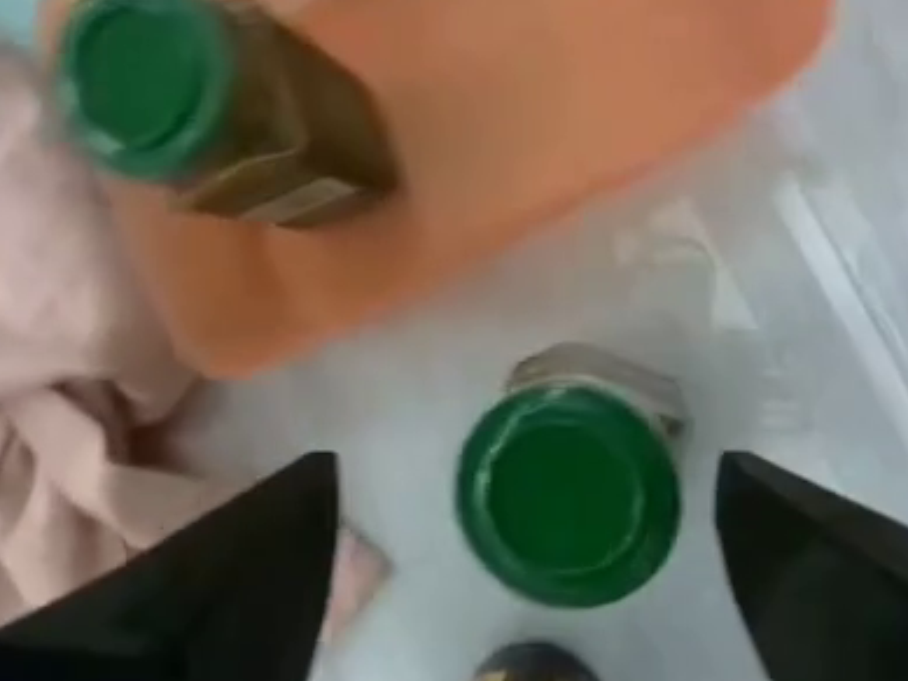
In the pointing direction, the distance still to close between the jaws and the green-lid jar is twenty-nine millimetres.
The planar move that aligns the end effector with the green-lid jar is nine millimetres to the right and seventeen millimetres down.
